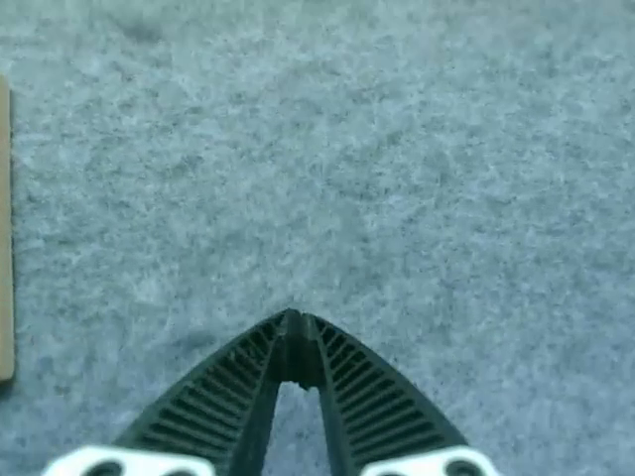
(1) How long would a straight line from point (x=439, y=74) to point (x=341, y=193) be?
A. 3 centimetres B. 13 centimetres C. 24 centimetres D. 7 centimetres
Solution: D
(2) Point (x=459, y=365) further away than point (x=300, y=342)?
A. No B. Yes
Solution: B
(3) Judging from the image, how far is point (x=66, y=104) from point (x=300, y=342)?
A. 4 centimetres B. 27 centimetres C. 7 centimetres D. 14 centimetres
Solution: D
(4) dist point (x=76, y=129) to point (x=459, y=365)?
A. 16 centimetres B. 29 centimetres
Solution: A
